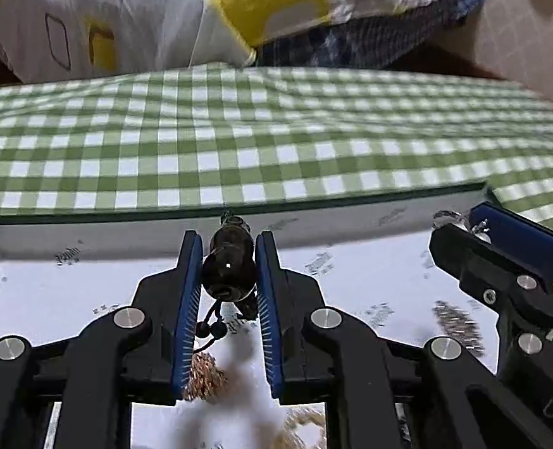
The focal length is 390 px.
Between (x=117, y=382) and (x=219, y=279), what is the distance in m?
0.053

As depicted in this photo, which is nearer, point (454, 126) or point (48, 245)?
point (48, 245)

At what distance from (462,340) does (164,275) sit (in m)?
0.184

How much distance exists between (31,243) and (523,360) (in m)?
0.233

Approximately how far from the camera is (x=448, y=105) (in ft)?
1.377

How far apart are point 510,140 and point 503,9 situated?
135.7cm

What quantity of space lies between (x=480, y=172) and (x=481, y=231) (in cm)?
19.2

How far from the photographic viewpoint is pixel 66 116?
287 millimetres

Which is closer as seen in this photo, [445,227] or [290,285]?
[290,285]

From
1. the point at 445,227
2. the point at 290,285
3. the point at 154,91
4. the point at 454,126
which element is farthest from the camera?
the point at 454,126

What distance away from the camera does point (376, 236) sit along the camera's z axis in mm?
250

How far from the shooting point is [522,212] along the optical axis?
0.286m

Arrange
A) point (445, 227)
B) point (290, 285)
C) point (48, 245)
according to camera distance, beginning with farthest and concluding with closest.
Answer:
1. point (48, 245)
2. point (445, 227)
3. point (290, 285)

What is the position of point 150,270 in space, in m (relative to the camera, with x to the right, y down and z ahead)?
(-0.070, 0.028, 0.214)

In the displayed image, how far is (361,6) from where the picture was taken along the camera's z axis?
1.919 ft

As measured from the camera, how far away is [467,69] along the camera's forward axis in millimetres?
1476

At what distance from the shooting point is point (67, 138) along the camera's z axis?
26.7 centimetres

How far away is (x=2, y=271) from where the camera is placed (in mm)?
192

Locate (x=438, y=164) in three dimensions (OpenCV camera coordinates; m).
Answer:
(0.136, -0.045, 0.303)

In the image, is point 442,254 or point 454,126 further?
point 454,126

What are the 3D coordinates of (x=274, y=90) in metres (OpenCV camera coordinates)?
(-0.001, -0.131, 0.369)

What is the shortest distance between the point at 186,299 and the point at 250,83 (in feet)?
1.039

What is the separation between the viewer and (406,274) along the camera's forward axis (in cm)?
23.5
